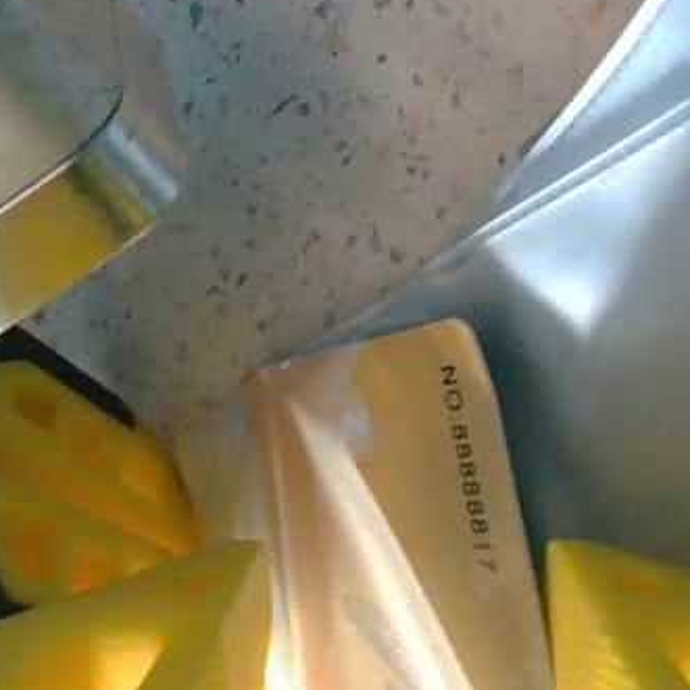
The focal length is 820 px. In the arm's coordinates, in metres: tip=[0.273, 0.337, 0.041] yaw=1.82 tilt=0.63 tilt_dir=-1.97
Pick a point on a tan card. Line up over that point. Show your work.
Tan card: at (401, 593)
Going straight down, the gripper lands at: (442, 550)
Gap right in the picture ≈ -0.006 m
Gap up in the picture ≈ -0.007 m
Picture right, in the arm's axes = (cos(yaw), sin(yaw)) = (cos(1.82), sin(1.82)) = (-0.247, 0.969)
Picture up, in the arm's axes = (-sin(yaw), cos(yaw)) = (-0.969, -0.247)
Move = gap right · picture right + gap up · picture up = -0.006 · (-0.247, 0.969) + (-0.007) · (-0.969, -0.247) = (0.008, -0.004) m
Target = tip + move = (0.273, 0.337) + (0.008, -0.004) = (0.281, 0.333) m
Length of the move = √(0.008² + (-0.004)²) = 0.009 m
Lined up to begin with (within 0.02 m)? 0.009 < 0.02, so yes
